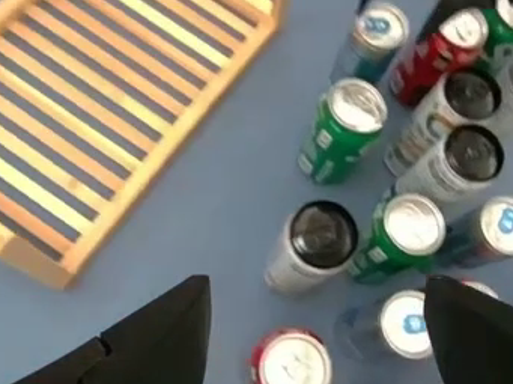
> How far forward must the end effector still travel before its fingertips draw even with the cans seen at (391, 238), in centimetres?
28.2 centimetres
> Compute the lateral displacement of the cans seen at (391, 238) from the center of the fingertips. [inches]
3.5 inches right
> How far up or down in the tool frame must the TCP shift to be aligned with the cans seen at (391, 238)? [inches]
4.1 inches down
